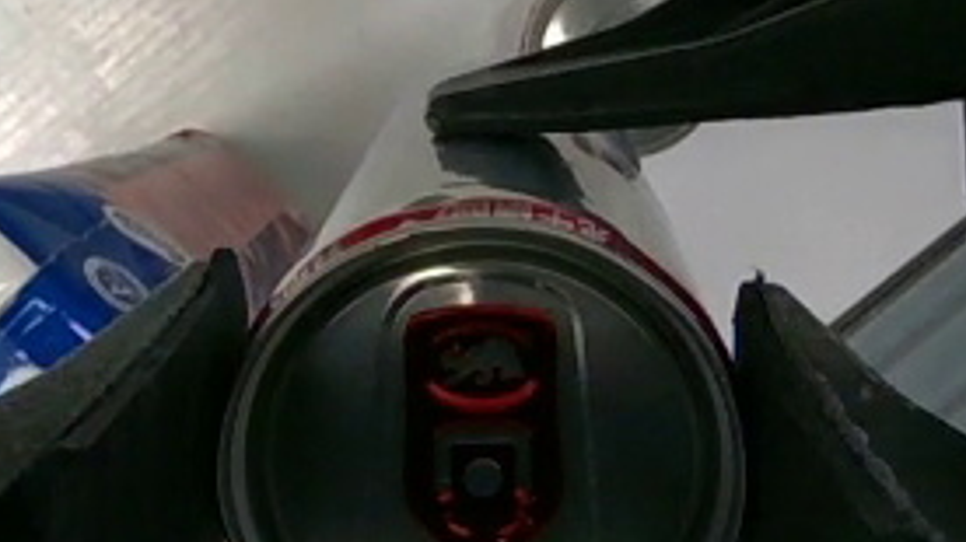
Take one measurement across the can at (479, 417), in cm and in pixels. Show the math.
True size: about 4.7 cm
Opposite edges: (247, 372), (745, 470)
Size in pixels = sqrt((745 - 247)^2 + (470 - 372)^2) = 508 px
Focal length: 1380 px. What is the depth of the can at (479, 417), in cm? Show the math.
Depth = focal length * true size / size in pixels = 1380 * 4.7 / 508 = 12.8 cm
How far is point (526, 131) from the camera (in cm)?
16.6
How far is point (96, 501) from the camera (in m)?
0.095
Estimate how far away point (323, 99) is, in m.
0.473
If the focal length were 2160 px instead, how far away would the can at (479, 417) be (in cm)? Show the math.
Depth = focal length * true size / size in pixels = 2160 * 4.7 / 508 = 20.0 cm
